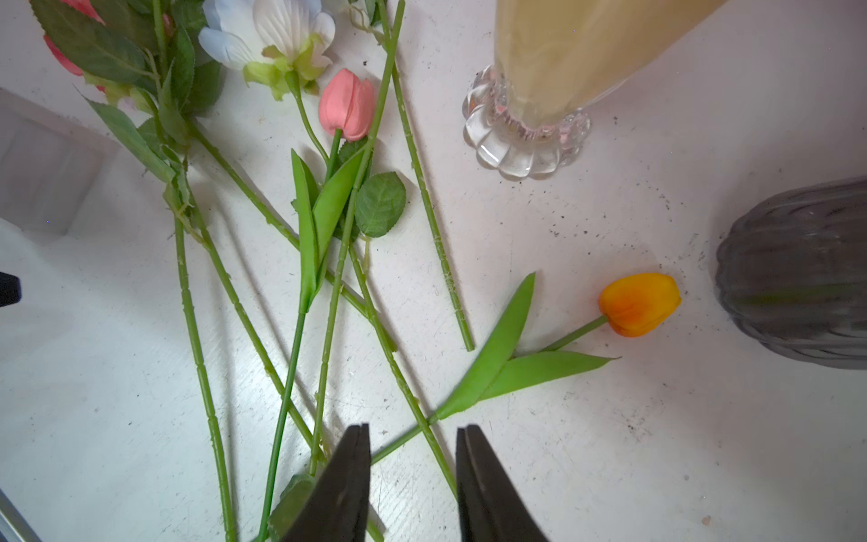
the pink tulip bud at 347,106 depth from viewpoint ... 21.0 cm
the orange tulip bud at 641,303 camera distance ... 18.9 cm
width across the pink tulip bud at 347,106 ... 3.7 cm
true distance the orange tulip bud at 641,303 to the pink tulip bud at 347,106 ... 22.7 cm
